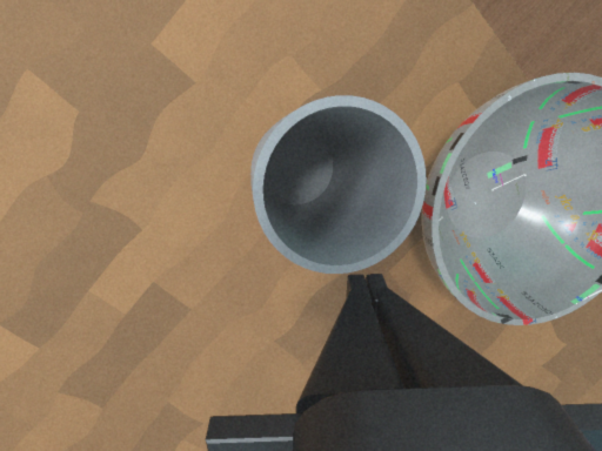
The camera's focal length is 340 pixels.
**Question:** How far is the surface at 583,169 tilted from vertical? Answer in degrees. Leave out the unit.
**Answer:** 41

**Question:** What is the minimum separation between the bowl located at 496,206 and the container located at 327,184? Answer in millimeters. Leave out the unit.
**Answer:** 45

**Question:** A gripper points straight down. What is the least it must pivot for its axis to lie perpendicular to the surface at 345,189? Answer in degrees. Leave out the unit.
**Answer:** 87

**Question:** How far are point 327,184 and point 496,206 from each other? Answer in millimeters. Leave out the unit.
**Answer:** 154

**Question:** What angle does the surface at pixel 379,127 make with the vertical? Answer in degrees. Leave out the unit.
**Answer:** 0

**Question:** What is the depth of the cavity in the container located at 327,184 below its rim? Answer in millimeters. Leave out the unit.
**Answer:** 126

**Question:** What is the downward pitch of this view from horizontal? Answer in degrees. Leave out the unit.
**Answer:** 73

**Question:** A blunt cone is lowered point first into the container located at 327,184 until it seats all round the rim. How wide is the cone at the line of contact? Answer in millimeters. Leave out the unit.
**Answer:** 66

